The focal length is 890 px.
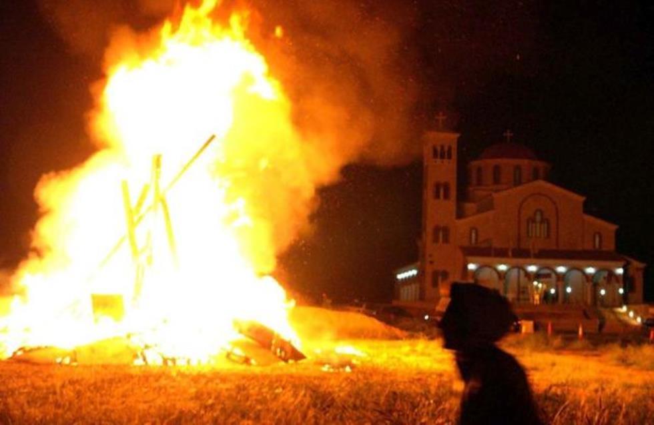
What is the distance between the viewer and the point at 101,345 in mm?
17656

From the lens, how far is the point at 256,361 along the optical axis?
18.2 metres

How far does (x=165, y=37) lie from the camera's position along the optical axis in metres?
21.3

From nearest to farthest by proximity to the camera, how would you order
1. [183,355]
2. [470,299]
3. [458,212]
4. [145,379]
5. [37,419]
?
[470,299] → [37,419] → [145,379] → [183,355] → [458,212]

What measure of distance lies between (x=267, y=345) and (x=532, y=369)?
18.2 ft

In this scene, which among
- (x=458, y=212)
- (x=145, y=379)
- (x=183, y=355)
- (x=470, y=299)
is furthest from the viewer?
(x=458, y=212)

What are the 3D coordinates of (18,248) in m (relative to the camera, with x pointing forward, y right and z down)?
(44.06, -15.23, 1.78)

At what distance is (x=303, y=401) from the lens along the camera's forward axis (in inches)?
436

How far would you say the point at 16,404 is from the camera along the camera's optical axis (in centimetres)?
1109

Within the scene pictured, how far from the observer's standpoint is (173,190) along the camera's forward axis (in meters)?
22.0

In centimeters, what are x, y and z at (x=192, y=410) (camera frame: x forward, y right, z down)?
(1077, -162, 239)

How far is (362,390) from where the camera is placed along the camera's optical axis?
12484mm

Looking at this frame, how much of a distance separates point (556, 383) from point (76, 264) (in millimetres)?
14160

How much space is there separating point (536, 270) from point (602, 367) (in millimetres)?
44650

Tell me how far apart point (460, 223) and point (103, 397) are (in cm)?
6021

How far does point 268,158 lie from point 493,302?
19835 mm

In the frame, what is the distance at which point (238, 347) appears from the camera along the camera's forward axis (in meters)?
18.5

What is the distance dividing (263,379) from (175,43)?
1006 cm

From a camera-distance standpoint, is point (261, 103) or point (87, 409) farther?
point (261, 103)

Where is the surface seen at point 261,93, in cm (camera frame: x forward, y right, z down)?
(2198, -160, -294)

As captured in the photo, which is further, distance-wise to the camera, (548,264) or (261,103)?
(548,264)

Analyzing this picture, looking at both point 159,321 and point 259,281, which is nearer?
point 159,321

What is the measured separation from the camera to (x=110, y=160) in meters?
22.9
